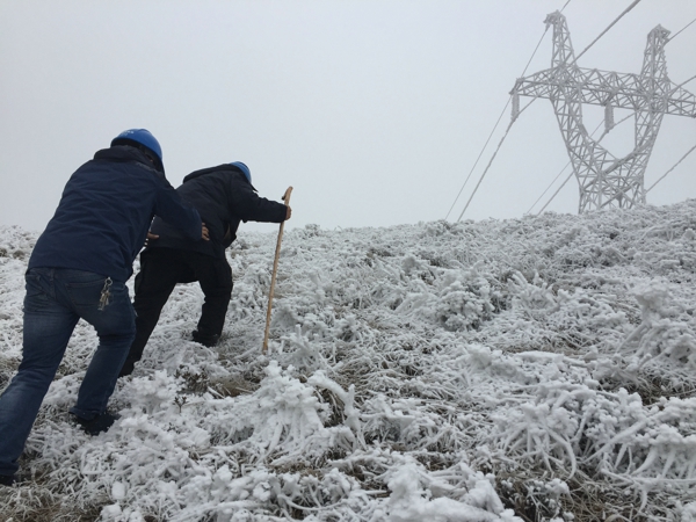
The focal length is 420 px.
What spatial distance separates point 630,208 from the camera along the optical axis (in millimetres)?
6898

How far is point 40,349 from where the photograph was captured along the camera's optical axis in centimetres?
260

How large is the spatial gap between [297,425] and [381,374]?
2.93ft

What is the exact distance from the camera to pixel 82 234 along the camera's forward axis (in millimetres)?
2658

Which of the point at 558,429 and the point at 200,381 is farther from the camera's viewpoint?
the point at 200,381

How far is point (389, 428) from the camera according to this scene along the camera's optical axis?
276 centimetres

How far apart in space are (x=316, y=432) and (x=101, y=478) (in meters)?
1.28

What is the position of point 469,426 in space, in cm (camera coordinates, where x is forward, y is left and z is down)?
(265, -76, 104)

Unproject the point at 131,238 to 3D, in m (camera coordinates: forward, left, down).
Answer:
(2.92, 1.50, -0.16)

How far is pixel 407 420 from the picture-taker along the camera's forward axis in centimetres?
267

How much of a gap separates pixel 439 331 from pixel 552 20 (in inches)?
642

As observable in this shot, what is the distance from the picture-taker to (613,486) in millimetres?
2180

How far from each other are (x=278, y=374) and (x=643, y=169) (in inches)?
591

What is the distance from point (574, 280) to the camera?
185 inches

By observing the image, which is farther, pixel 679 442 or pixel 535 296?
pixel 535 296

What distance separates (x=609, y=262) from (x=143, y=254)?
510cm

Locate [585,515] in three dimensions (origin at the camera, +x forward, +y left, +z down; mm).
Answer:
(2061, -1162, 1247)

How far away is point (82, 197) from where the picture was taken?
2.77m

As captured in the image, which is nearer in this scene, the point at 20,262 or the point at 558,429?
the point at 558,429

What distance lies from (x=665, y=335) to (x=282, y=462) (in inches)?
108

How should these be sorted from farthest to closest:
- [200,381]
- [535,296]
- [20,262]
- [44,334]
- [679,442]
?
[20,262], [535,296], [200,381], [44,334], [679,442]

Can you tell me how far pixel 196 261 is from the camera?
148 inches

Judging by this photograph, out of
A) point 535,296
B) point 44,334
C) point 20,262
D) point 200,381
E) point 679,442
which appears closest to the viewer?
point 679,442
